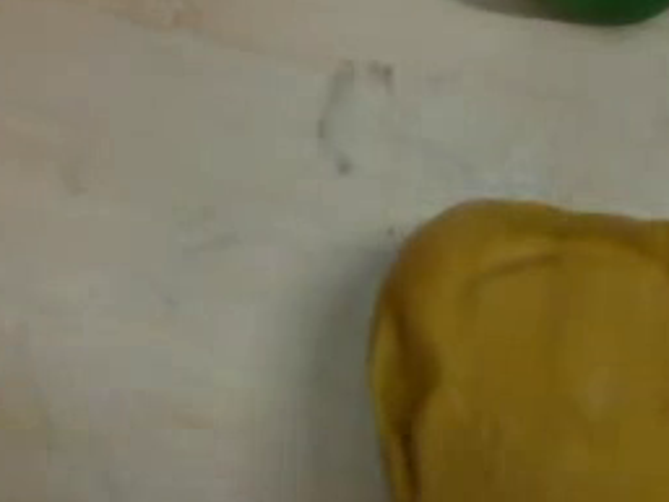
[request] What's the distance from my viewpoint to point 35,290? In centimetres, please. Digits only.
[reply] 26.4
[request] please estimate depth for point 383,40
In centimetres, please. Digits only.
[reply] 28.2
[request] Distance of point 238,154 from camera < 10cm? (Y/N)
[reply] N
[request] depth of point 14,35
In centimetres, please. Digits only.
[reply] 28.4
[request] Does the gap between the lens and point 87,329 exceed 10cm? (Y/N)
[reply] Y
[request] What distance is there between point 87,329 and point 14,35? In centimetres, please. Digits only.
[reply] 5.8
